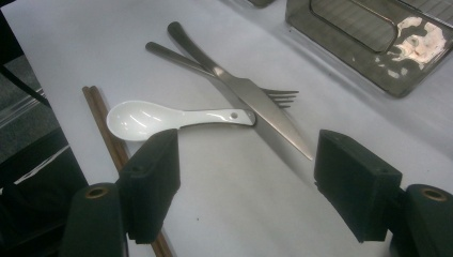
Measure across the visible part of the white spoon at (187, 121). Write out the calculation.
Actual span ≈ 13.4 cm
Edge pixels: (107, 121), (254, 121)
Apparent span = 254 - 107 = 147 px
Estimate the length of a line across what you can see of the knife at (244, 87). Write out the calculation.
Actual span ≈ 1.9 cm
Edge pixels: (237, 95), (250, 81)
Apparent span = √((250 - 237)² + (95 - 81)²) = 19 px
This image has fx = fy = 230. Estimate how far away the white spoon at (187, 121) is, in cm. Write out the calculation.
Depth = focal length · actual span / apparent span = 230 · 13.4 / 147 = 21.0 cm
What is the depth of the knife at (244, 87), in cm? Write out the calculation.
Depth = focal length · actual span / apparent span = 230 · 1.9 / 19 = 23.0 cm
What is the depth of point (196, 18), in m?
0.290
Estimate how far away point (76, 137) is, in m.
0.233
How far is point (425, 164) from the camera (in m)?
0.182
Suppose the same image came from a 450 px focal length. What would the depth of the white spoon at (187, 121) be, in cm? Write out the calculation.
Depth = focal length · actual span / apparent span = 450 · 13.4 / 147 = 41.0 cm
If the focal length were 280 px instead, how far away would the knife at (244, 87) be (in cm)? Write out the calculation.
Depth = focal length · actual span / apparent span = 280 · 1.9 / 19 = 28.0 cm
